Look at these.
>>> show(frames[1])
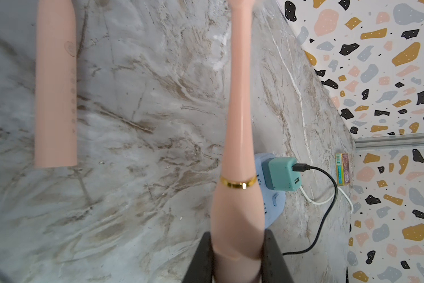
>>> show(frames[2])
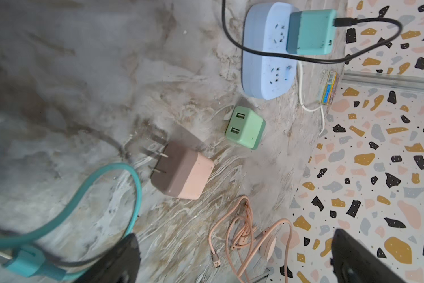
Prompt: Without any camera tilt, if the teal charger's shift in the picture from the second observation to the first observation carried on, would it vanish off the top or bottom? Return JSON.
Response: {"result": "bottom"}

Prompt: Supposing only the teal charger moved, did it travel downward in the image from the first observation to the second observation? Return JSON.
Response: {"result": "no"}

